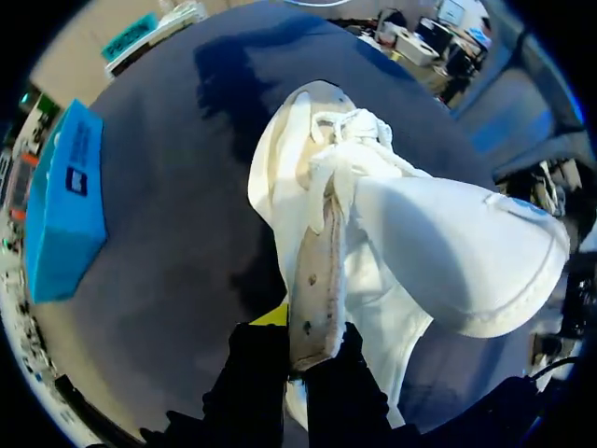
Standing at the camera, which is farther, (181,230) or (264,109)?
(264,109)

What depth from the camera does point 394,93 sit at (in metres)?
0.246

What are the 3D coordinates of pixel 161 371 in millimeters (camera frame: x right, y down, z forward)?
(-211, 222, 191)

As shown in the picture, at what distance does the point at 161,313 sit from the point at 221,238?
0.470ft

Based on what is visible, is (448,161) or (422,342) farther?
(448,161)

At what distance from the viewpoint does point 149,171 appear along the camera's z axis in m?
0.235

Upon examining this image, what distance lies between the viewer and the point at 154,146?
24.1 centimetres

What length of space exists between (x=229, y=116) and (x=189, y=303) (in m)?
0.263

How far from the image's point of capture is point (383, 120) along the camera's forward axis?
23.7cm

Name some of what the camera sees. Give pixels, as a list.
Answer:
- tongue [317, 280]

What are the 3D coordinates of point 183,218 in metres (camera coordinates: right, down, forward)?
(-0.145, -0.012, 0.223)

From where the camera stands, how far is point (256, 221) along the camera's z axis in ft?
0.721

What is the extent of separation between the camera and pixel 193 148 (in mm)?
237

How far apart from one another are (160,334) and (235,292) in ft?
0.479

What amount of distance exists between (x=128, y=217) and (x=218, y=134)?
0.631 feet

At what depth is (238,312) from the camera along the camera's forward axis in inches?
8.11

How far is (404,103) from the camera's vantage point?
0.798 ft

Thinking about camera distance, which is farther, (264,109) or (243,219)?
(264,109)
